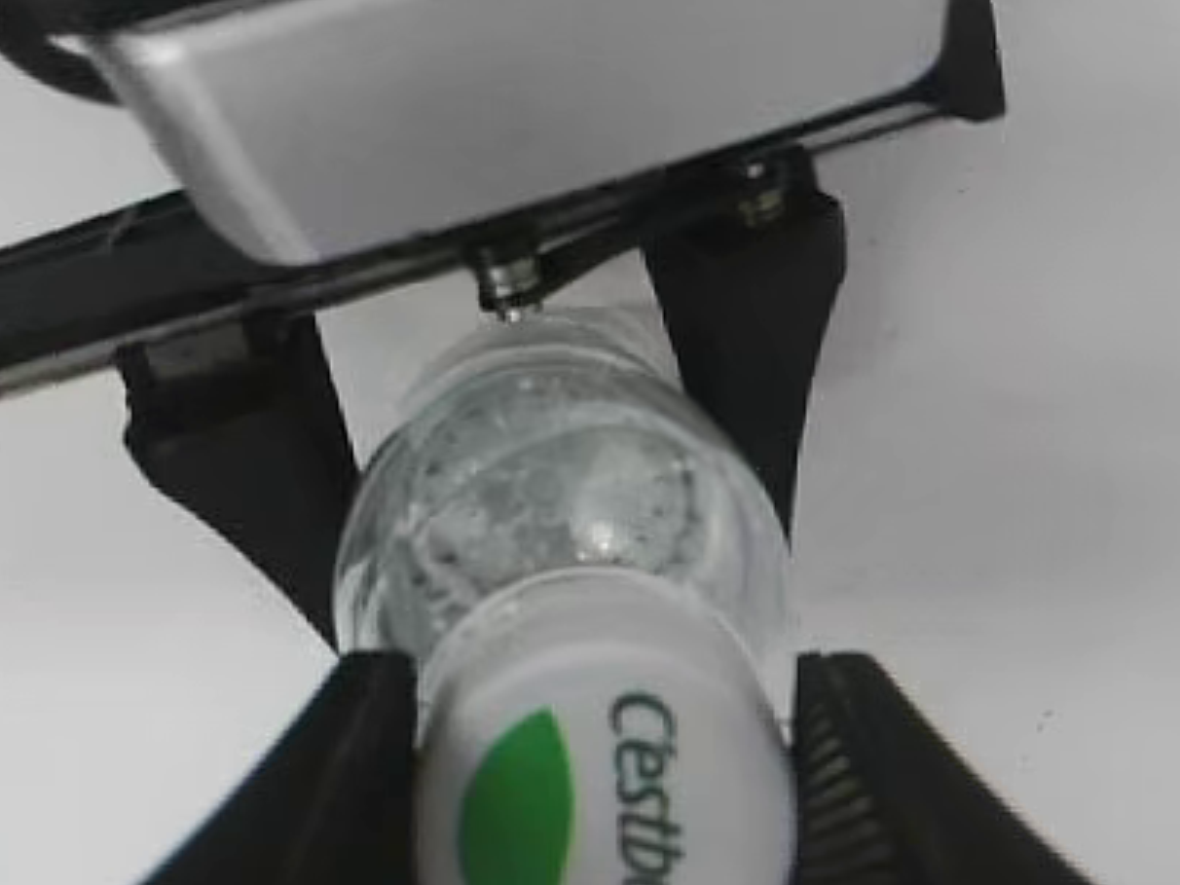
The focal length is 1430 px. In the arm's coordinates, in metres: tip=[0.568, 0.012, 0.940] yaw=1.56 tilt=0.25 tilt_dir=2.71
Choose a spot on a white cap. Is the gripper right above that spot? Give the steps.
White cap: pixel (603, 825)
Spot straight below the gripper: (610, 764)
Offset right in the image ~ -0.002 m
Offset up in the image ~ 0.001 m
Image right, in the arm's axes = (cos(yaw), sin(yaw)) = (cos(1.56), sin(1.56)) = (0.011, 1.000)
Image up, in the arm's axes = (-sin(yaw), cos(yaw)) = (-1.000, 0.011)
Move = offset right * image right + offset up * image up = -0.002 * (0.011, 1.000) + 0.001 * (-1.000, 0.011) = (-0.001, -0.002) m
Target = tip + move = (0.568, 0.012) + (-0.001, -0.002) = (0.567, 0.010) m
Length of the move = sqrt((-0.001)**2 + (-0.002)**2) = 0.002 m
Lined up (within 0.02 m)? 0.002 < 0.02, so yes
